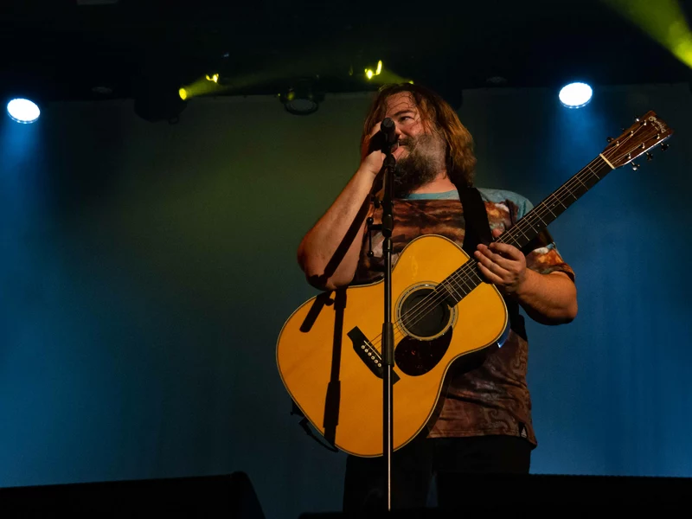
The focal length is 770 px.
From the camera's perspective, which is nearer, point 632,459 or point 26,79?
point 632,459

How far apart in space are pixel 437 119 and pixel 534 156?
4.63 feet

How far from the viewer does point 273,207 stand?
15.6 feet

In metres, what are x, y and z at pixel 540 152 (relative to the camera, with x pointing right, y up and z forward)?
(1.16, 0.64, 4.62)

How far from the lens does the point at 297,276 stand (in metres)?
4.52

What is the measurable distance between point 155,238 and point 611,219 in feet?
8.95

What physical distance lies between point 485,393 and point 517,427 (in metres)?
0.15

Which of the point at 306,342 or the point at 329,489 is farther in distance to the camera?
the point at 329,489

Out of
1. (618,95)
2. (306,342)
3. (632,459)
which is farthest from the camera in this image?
(618,95)

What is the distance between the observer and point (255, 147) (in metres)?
4.95

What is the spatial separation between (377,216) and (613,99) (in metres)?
2.46

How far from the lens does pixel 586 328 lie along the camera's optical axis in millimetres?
4176

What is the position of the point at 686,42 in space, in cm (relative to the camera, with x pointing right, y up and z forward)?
(195, 124, 442)

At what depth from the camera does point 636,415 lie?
3961 mm

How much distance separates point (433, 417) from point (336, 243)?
2.37ft

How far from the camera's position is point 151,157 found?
16.4 feet

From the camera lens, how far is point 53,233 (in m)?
4.88

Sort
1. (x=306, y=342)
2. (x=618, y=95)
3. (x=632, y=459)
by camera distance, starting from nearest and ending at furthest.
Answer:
(x=306, y=342)
(x=632, y=459)
(x=618, y=95)

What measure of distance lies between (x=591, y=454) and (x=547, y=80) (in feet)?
7.44

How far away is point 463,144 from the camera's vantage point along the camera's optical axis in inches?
133

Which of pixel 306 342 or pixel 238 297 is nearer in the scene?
pixel 306 342

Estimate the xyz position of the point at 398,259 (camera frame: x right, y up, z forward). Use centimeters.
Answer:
(19, 0, 273)

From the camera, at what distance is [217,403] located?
430 cm
